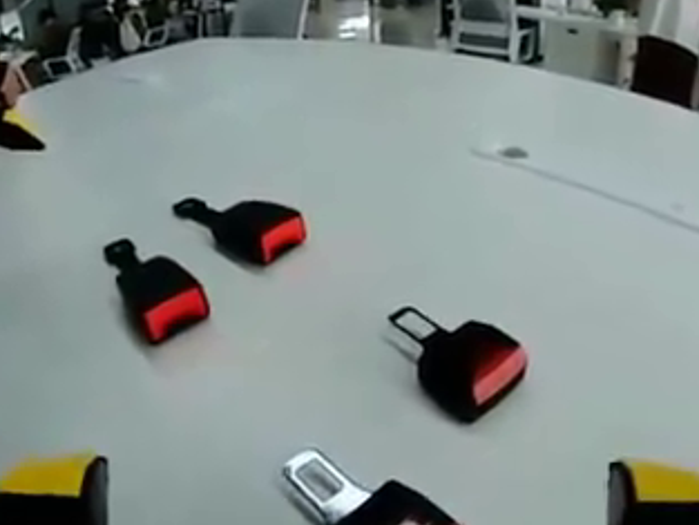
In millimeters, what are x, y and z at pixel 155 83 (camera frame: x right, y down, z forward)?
(-473, -437, 1024)

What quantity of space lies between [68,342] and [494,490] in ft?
0.965

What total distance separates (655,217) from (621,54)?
9.531ft

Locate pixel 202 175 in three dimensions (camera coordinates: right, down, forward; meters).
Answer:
(-0.172, -0.102, 0.526)

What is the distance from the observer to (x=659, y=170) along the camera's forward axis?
0.515m

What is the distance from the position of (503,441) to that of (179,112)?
0.758m

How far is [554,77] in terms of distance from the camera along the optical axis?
0.941 m

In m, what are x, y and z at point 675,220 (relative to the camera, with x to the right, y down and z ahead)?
(0.344, -0.043, 0.409)

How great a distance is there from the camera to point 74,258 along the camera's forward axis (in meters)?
0.389

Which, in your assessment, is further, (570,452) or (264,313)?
(264,313)

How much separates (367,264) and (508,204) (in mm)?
169

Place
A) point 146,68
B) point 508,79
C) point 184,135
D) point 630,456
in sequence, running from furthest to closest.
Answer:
point 146,68 > point 508,79 > point 184,135 > point 630,456

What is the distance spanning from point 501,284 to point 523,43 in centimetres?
326.5

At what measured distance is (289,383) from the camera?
26.8 cm

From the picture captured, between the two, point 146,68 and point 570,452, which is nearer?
point 570,452

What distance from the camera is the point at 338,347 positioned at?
11.48 inches

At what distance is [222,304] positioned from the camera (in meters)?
0.329

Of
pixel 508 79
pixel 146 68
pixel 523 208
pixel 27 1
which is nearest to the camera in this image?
pixel 523 208

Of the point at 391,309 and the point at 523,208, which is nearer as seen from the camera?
the point at 391,309

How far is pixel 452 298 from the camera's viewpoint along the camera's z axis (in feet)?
1.068

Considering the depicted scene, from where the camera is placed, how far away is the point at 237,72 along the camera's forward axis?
103.1cm

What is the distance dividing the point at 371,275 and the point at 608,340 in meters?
0.178

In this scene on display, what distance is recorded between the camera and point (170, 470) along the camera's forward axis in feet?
0.712
